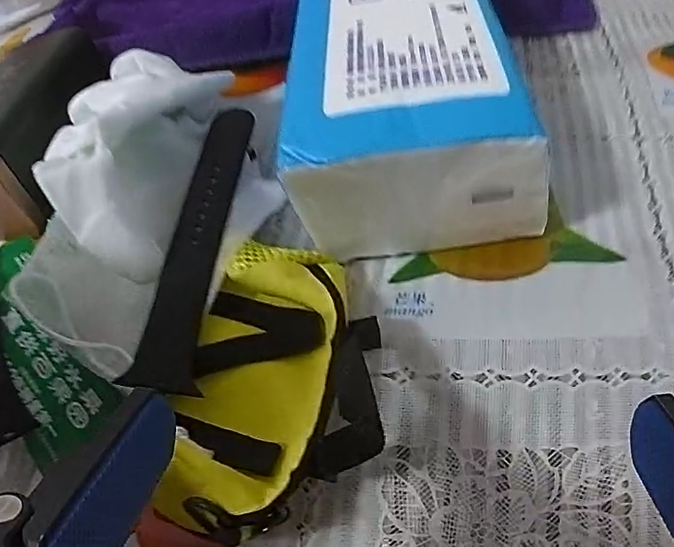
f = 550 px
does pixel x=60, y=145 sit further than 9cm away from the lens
yes
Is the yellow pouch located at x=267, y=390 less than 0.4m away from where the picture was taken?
yes
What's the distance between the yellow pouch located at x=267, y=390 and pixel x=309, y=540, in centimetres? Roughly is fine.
Approximately 5cm.
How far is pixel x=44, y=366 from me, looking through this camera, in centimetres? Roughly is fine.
19cm, roughly.
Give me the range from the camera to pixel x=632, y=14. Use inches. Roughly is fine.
Looks like 11in.
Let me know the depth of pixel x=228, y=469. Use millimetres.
It's 148mm away.
